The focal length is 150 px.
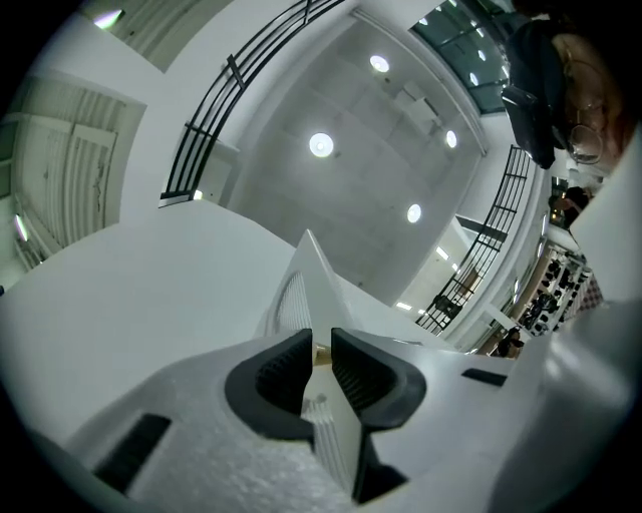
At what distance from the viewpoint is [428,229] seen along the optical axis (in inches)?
189.76

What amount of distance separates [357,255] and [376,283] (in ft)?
4.36

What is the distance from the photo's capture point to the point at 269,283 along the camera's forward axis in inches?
38.64

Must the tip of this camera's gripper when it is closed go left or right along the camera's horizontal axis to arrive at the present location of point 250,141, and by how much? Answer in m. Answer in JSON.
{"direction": "left", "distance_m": 1.487}

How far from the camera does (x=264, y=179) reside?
12.021 feet

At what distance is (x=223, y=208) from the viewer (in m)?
1.91

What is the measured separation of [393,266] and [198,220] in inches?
221.59

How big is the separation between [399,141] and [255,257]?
523.9 cm

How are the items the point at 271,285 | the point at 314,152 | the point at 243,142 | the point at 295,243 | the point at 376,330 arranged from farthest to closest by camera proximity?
the point at 295,243 > the point at 314,152 > the point at 243,142 > the point at 376,330 > the point at 271,285

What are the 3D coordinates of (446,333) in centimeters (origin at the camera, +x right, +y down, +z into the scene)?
(329.7, 204.1, 303.4)

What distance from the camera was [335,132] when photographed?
11.231ft

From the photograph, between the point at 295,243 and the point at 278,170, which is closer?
the point at 278,170

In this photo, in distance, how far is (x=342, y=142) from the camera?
3.57m

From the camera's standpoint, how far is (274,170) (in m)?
3.61

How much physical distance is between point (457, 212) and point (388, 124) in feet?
12.90

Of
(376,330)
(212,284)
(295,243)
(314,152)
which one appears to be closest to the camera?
(212,284)

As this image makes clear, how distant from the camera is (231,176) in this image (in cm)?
275.8

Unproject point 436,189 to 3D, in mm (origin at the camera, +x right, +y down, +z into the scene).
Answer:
(4147, -2369, 4400)

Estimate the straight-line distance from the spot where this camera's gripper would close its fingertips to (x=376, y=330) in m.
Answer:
1.27

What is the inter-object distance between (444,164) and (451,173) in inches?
19.73

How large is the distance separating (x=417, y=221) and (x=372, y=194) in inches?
78.01

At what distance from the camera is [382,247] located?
5145mm

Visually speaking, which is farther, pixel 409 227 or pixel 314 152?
pixel 409 227

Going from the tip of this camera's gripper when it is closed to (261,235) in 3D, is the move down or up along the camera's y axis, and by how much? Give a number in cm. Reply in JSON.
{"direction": "up", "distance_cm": 29.3}

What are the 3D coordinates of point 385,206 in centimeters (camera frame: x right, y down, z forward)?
(208.9, -158.6, 456.0)

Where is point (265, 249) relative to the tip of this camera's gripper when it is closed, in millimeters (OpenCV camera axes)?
(-563, -110, 1342)

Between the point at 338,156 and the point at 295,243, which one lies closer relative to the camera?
the point at 338,156
